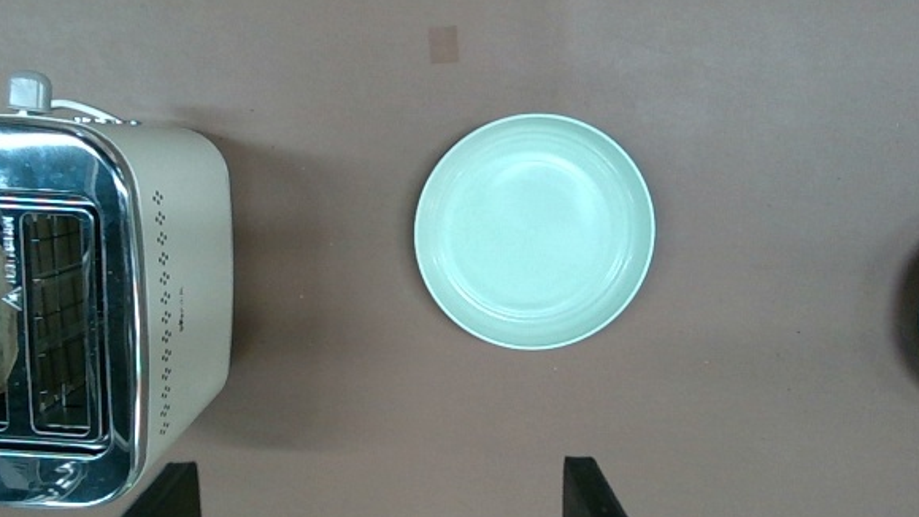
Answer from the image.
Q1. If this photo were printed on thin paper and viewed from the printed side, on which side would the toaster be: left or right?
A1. left

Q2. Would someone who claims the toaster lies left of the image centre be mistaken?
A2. no

